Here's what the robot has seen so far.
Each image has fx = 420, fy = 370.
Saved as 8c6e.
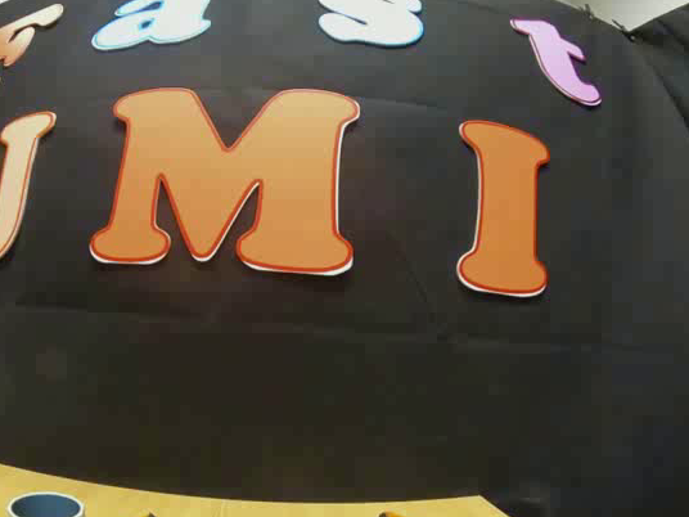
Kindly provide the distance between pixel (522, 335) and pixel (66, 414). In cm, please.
Approx. 67.6 centimetres
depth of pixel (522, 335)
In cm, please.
Approx. 54.9 centimetres
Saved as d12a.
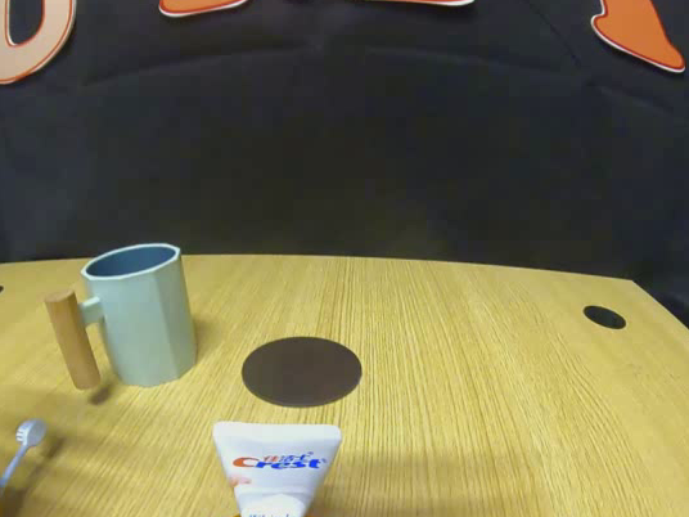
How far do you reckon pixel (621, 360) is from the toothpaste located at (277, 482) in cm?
Approx. 33.8 centimetres
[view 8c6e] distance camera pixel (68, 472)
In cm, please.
Approx. 43.2 centimetres
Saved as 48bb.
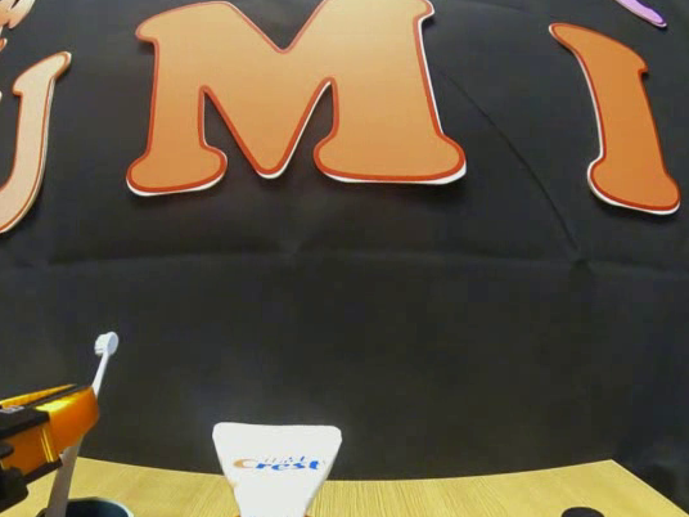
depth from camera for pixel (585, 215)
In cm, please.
Approx. 39.5 centimetres
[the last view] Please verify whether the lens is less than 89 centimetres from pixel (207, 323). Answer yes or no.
Yes
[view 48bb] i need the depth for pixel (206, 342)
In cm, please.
Approx. 41.3 centimetres
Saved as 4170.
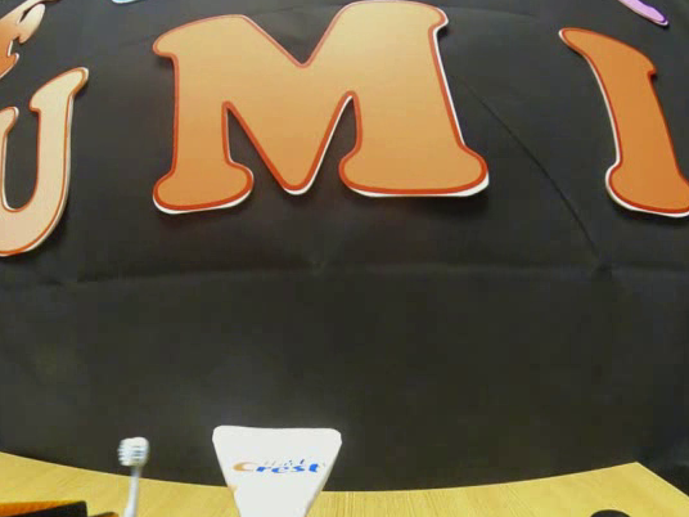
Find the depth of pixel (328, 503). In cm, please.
Approx. 37.1 centimetres
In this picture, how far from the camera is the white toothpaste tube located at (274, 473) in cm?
Approx. 13.2 centimetres
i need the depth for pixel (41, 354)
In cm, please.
Approx. 43.7 centimetres
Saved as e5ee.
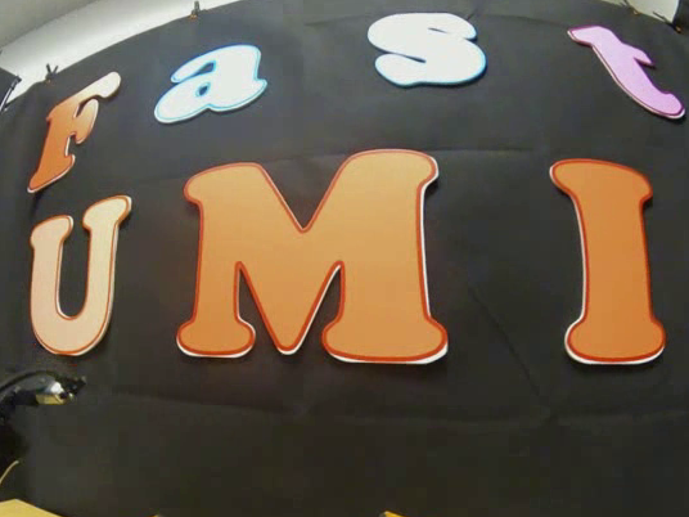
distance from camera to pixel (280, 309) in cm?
Approx. 50.7 centimetres
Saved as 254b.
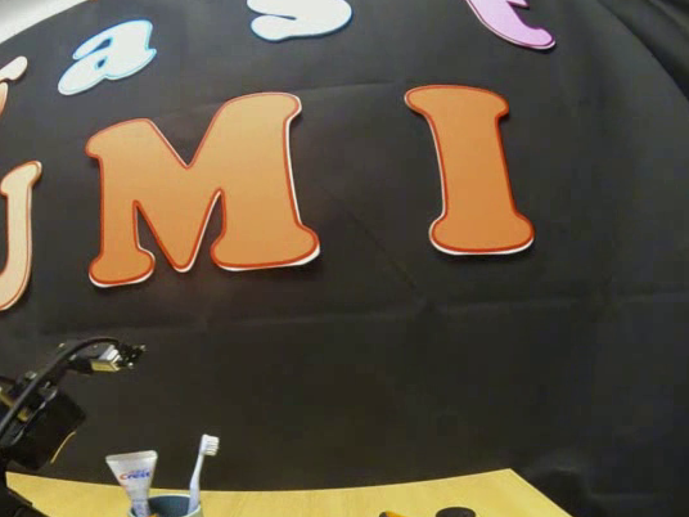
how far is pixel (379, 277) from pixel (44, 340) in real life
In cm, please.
Approx. 55.5 centimetres
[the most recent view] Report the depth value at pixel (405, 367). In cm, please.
Approx. 52.8 centimetres
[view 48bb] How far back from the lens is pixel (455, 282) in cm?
Approx. 40.4 centimetres
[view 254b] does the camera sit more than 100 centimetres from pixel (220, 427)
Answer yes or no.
No
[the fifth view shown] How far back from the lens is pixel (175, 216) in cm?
Approx. 59.2 centimetres
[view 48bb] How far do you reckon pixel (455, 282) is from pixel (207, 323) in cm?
Approx. 26.1 centimetres
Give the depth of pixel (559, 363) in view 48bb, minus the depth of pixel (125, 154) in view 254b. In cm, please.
-18.0 centimetres
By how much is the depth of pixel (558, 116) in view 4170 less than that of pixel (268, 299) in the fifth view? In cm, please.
12.1 centimetres
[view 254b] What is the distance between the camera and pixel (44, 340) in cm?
Approx. 54.5 centimetres
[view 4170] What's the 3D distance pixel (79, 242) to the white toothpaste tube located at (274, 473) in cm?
Approx. 45.5 centimetres
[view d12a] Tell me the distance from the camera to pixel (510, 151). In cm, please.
Approx. 43.8 centimetres
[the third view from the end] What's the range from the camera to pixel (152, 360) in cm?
Approx. 42.7 centimetres
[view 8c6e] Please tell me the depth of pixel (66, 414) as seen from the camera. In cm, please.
Approx. 45.0 centimetres
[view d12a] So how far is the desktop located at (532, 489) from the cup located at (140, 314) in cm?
Approx. 26.7 centimetres
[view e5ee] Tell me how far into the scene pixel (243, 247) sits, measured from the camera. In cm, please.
Approx. 54.3 centimetres
